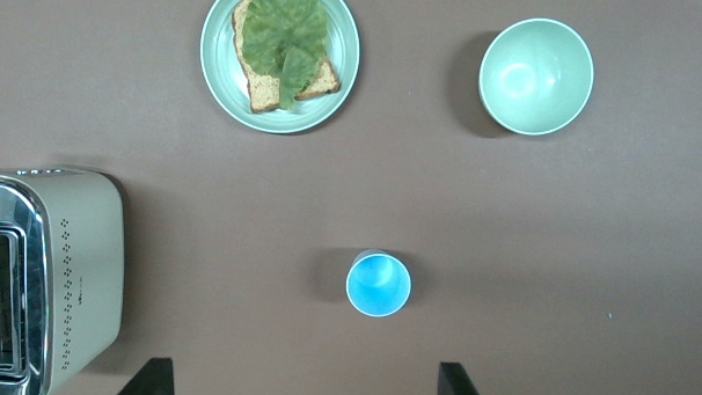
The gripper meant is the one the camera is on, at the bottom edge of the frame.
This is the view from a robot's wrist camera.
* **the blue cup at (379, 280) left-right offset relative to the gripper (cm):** right 7
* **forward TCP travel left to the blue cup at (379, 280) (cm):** 44
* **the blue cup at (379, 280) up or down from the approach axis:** down
